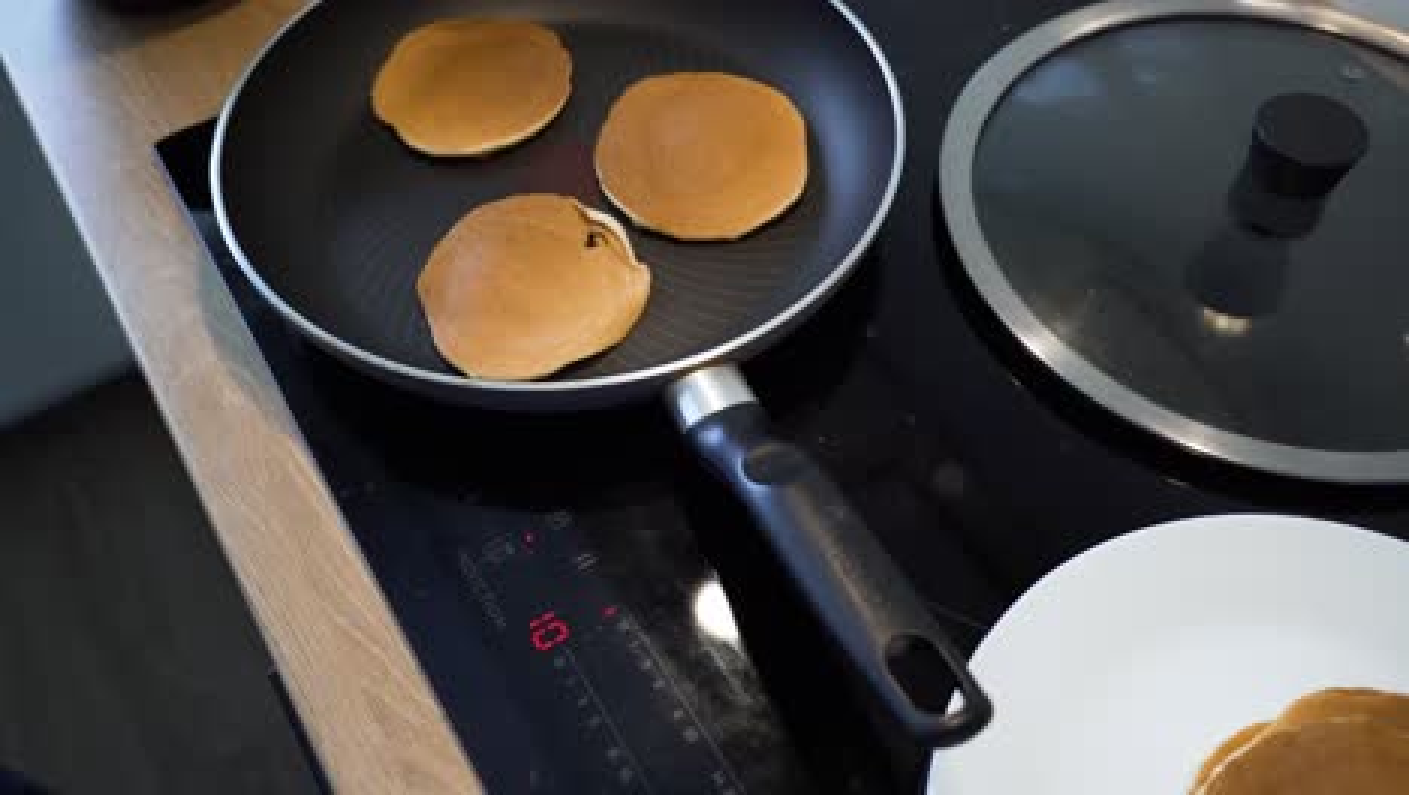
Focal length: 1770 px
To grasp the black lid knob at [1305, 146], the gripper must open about 5 centimeters.
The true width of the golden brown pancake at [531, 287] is 10 centimeters.
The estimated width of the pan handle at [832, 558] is 3 centimeters.
